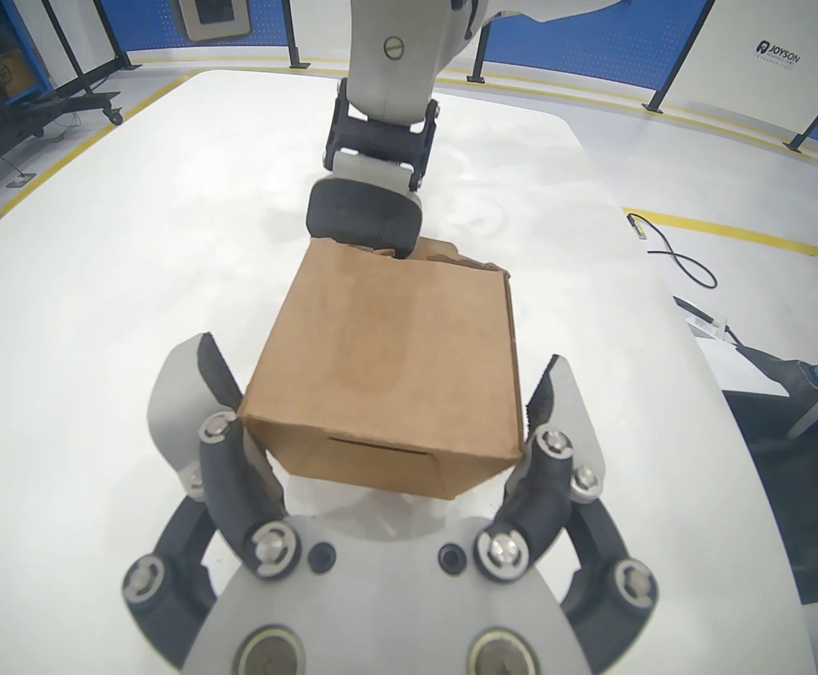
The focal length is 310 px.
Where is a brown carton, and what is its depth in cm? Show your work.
Location: (385, 378)
Edges: (267, 341), (517, 382)
Apparent size = √((517 − 267)² + (382 − 341)²) = 253 px
Physical size ≈ 7.9 cm
Depth = focal length × physical size / apparent size = 310 × 7.9 / 253 = 9.7 cm
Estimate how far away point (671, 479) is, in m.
0.159
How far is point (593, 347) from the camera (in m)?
0.207
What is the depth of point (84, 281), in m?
0.205
